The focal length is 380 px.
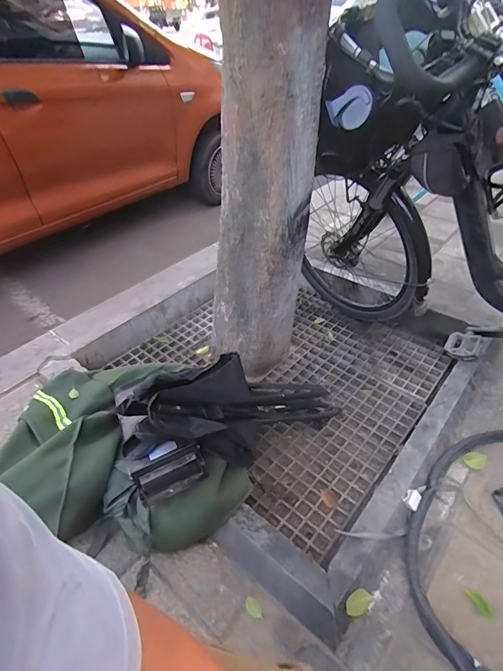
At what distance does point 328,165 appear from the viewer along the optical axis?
3.947ft

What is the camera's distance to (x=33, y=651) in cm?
20.9

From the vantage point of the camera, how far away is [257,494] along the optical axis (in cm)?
102.3

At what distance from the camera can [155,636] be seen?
28.9 cm

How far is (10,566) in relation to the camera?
0.677ft

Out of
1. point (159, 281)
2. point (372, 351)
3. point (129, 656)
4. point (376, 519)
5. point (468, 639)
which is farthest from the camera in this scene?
point (159, 281)

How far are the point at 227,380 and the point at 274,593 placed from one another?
462mm

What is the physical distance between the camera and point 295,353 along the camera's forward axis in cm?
144.1

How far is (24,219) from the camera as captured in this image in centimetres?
181.9

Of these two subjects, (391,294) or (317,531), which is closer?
(317,531)

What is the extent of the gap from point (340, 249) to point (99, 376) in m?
0.890

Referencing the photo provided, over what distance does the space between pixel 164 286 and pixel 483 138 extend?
1200mm

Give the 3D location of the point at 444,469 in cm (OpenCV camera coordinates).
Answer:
(49.6, 34.6, 98.8)

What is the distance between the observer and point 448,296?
153.7cm

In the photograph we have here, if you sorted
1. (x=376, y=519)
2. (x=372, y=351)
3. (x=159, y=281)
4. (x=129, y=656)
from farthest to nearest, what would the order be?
(x=159, y=281) > (x=372, y=351) > (x=376, y=519) > (x=129, y=656)

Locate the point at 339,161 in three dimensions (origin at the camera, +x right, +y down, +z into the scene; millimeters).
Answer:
(274, -540, 1190)

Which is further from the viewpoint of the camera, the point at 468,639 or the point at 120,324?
the point at 120,324

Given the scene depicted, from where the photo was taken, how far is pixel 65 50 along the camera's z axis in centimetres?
210.4

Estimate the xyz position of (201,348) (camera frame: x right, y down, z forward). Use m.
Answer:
(-0.193, 0.050, 1.471)

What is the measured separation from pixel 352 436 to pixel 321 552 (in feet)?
1.157

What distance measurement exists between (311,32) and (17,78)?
4.588ft

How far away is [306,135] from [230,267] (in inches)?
16.54

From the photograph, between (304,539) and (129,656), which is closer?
(129,656)
